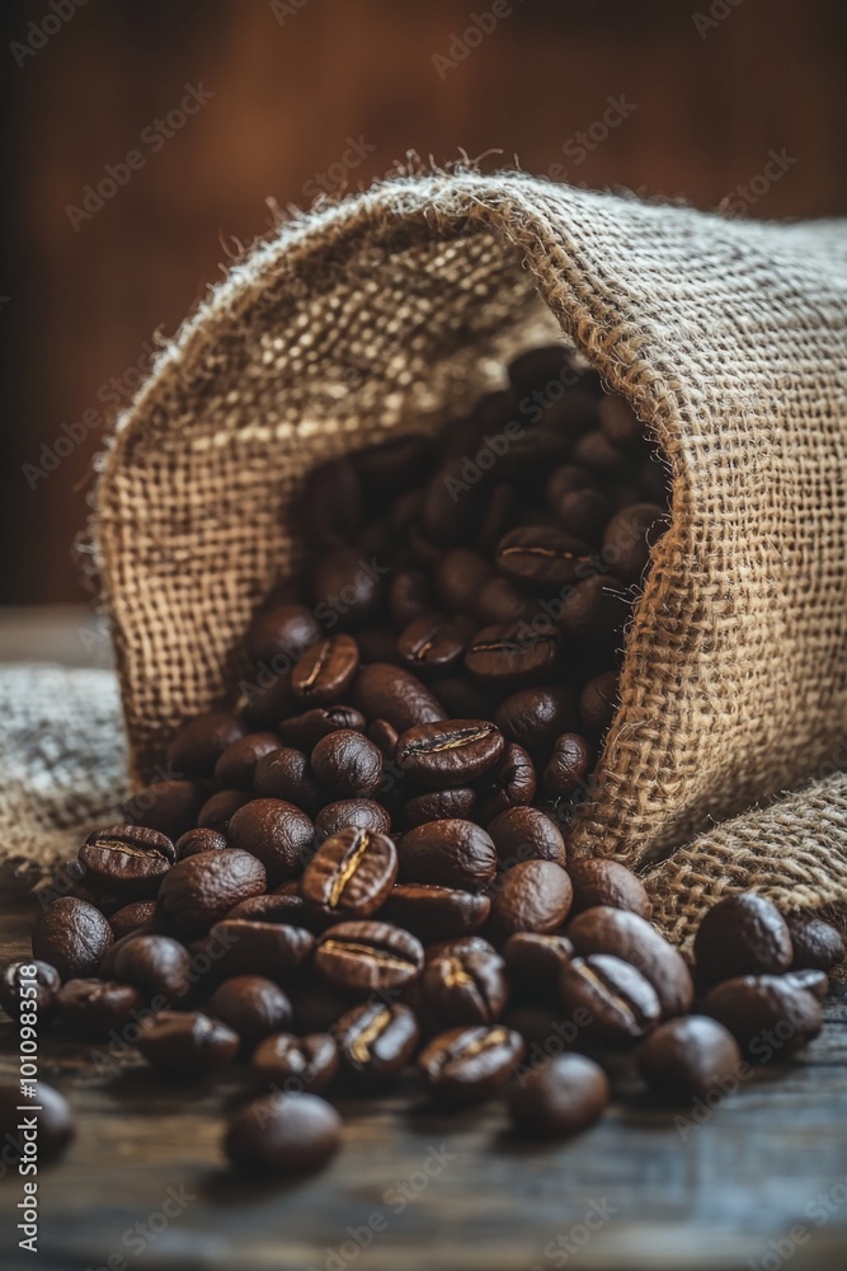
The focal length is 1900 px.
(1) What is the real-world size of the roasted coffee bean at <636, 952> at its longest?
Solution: 1.3 cm
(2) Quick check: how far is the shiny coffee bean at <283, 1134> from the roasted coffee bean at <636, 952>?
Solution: 3.8 cm
